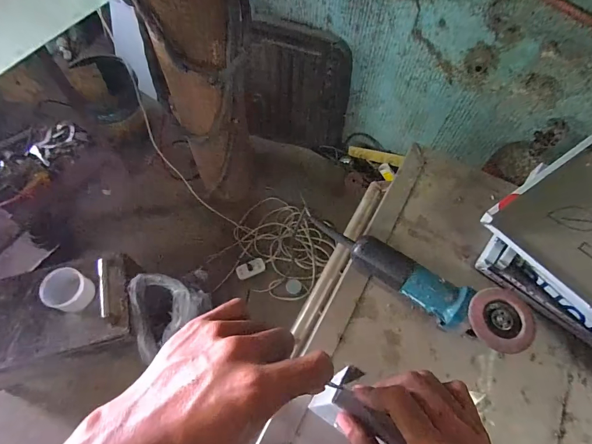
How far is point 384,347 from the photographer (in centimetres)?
58.1

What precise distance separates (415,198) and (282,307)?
68.1cm

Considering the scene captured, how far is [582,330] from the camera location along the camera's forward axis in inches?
22.48

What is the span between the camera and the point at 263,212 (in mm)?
1555

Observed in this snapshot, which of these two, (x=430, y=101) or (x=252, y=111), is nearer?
(x=430, y=101)

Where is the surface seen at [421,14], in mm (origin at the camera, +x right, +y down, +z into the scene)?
(381, -629, 1053)

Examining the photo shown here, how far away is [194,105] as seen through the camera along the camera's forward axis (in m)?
1.086

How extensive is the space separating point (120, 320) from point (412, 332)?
2.815 ft

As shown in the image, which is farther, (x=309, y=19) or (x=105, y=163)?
(x=105, y=163)

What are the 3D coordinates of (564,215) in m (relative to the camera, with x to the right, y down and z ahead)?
(0.476, -0.012, 0.616)

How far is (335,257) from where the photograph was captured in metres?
0.738

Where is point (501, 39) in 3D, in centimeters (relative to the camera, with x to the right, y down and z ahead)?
(58.2, -51.7, 98.2)

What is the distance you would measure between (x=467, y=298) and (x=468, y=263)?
12.1 cm

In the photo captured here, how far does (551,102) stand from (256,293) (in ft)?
3.754

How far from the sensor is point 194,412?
0.202 metres

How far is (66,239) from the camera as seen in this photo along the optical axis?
1.446 meters

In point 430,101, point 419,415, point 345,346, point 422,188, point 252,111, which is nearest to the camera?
point 419,415

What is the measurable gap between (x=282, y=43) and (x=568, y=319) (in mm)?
1262

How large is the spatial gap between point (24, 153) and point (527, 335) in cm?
170.4

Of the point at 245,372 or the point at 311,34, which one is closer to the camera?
the point at 245,372

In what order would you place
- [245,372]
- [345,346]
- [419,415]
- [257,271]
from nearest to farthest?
[245,372] < [419,415] < [345,346] < [257,271]

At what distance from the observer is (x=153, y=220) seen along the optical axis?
147.7 cm

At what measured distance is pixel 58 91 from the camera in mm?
1205
